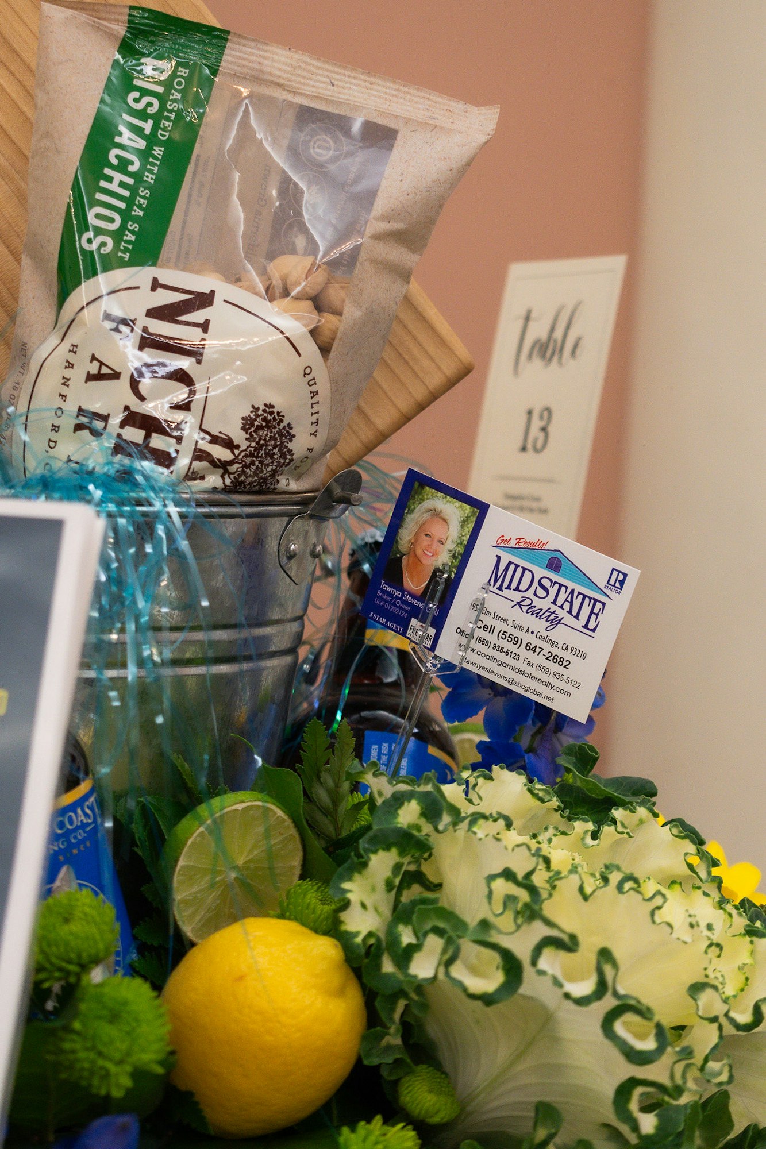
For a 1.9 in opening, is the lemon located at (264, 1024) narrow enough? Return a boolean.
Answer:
False
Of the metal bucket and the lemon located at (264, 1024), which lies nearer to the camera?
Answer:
lemon
